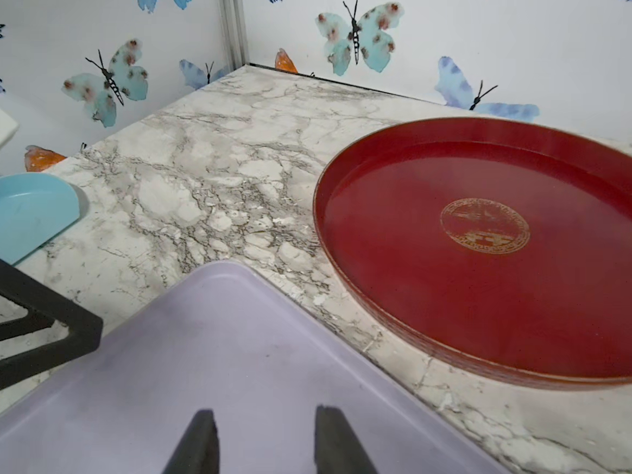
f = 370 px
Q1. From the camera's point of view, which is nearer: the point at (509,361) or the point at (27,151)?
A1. The point at (509,361).

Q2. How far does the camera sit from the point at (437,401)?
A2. 9.7 inches.

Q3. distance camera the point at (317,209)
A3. 13.6 inches.

